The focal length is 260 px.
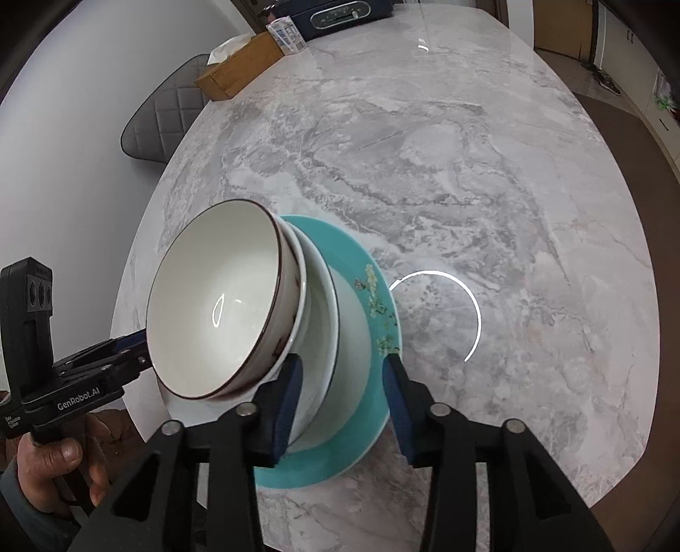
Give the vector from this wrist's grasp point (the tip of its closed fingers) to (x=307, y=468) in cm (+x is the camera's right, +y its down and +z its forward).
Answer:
(-2.2, 8.0, 2.0)

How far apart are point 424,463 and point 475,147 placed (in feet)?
0.893

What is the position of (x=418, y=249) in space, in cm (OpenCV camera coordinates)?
(6.6, -3.8, 20.2)

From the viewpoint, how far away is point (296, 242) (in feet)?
0.401

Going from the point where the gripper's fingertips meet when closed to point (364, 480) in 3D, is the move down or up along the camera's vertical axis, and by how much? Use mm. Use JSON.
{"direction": "down", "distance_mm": 109}

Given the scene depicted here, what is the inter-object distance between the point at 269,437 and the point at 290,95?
485mm

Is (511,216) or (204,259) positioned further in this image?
(511,216)

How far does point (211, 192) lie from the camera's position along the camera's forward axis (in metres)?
0.335

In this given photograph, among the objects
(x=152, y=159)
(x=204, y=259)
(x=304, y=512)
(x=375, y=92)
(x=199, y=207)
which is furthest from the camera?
(x=152, y=159)

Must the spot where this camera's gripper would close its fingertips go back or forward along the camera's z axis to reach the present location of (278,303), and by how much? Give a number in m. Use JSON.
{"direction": "back", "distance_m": 0.023}

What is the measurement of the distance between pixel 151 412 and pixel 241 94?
64.8cm

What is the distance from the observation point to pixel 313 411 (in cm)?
11.6

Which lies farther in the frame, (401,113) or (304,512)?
(401,113)

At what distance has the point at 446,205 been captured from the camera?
0.666 ft

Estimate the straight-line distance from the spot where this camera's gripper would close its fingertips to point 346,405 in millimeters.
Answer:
47

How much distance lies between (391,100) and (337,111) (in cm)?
7.4

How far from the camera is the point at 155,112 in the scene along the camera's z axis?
575mm

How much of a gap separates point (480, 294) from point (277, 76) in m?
0.579

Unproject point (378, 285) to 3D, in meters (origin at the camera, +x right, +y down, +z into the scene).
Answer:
(0.025, -0.007, 0.161)

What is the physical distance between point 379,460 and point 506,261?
0.599ft

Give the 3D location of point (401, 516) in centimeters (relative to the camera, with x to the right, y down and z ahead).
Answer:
(5.1, 17.4, 14.8)

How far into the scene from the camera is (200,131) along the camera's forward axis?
446 millimetres

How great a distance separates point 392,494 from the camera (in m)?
0.157

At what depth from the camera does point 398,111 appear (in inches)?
9.96

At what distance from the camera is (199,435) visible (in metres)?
0.068

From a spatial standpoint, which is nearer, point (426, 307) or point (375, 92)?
point (426, 307)

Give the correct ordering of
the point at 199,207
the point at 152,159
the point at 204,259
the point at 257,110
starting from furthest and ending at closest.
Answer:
1. the point at 152,159
2. the point at 257,110
3. the point at 199,207
4. the point at 204,259
